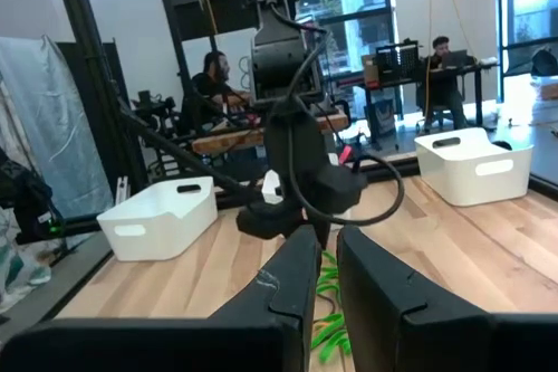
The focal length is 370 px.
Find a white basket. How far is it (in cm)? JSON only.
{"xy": [159, 221], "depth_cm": 56.7}
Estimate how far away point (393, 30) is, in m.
3.802
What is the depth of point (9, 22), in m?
2.690
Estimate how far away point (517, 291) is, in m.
0.370
